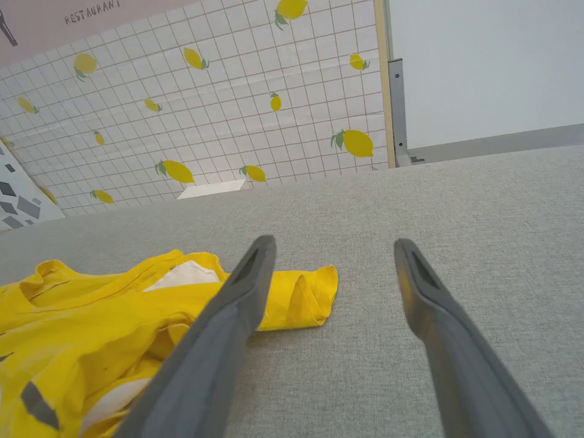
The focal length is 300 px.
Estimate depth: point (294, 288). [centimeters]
Roughly 18.7 centimeters.
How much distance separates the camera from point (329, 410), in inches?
Roughly 6.2 inches.
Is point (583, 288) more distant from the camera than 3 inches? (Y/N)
Y.
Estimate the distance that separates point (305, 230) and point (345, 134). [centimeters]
Roughly 60.3 centimeters.
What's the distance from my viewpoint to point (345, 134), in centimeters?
Roughly 82.6 centimeters.
